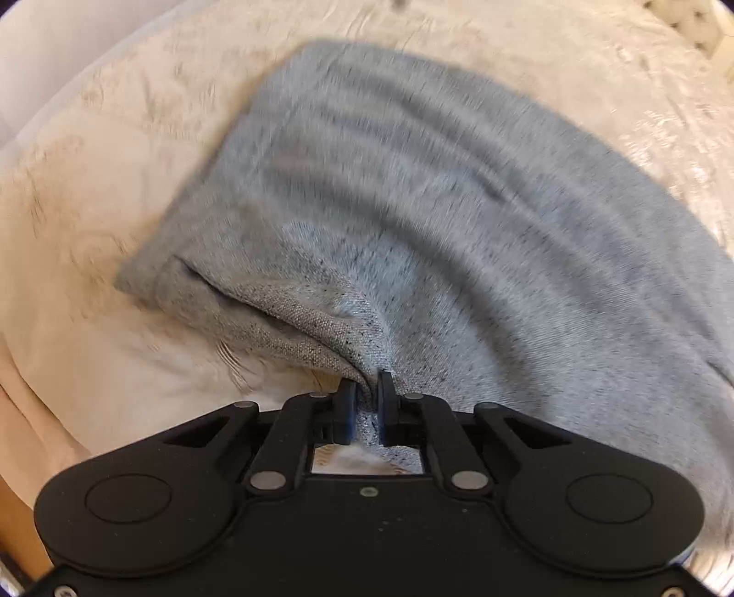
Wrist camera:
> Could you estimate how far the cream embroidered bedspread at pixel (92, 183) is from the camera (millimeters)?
215 mm
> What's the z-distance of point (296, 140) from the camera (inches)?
8.7 in
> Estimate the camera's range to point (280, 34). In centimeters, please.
30.9 cm
